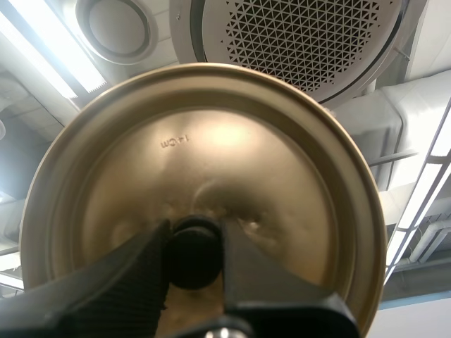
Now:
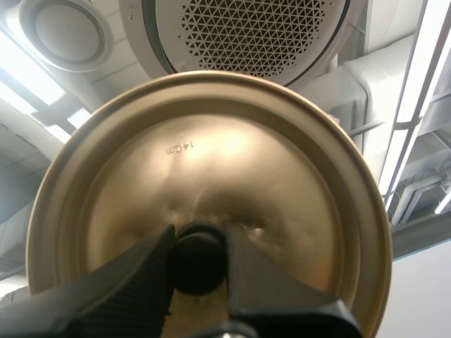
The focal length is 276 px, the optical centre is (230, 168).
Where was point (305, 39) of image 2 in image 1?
[347, 59]
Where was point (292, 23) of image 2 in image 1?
[335, 41]
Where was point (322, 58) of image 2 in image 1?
[361, 80]
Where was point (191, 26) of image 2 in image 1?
[235, 32]
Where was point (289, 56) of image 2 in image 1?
[327, 74]
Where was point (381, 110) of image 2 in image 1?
[416, 140]
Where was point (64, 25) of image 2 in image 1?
[115, 19]
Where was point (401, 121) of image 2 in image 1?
[435, 155]
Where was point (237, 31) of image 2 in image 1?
[279, 42]
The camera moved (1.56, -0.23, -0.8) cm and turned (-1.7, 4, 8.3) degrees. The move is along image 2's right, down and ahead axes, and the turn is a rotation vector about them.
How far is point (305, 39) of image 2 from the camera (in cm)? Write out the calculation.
Match in image 1: (347, 59)
Lens distortion: small
Corrected for the turn = (347, 59) rotated by (1.7, -4, -8.3) degrees = (309, 38)
Shift in x = 309 - 305 = 4 px, too small to triangulate
Depth ≈ 121.5 cm
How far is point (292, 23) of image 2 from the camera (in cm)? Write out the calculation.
Match in image 1: (335, 41)
Lens distortion: small
Corrected for the turn = (335, 41) rotated by (1.7, -4, -8.3) degrees = (295, 21)
Shift in x = 295 - 292 = 3 px, too small to triangulate
Depth ≈ 112.3 cm
